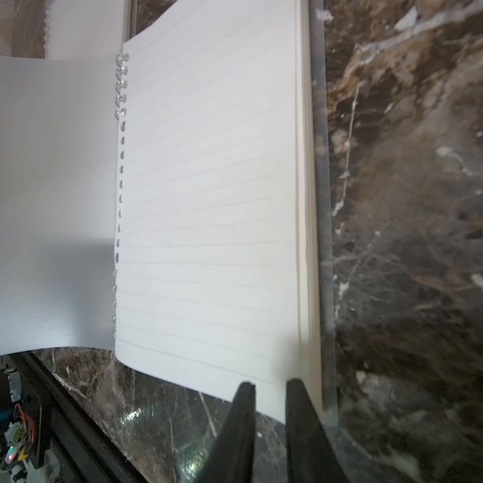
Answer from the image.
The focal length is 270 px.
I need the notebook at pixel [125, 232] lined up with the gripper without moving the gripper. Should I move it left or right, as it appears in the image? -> Right.
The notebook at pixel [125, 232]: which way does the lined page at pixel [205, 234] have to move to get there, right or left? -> Left.
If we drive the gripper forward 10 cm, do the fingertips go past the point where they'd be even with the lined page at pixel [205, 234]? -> Yes.
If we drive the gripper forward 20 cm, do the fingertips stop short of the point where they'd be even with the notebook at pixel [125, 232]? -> No.
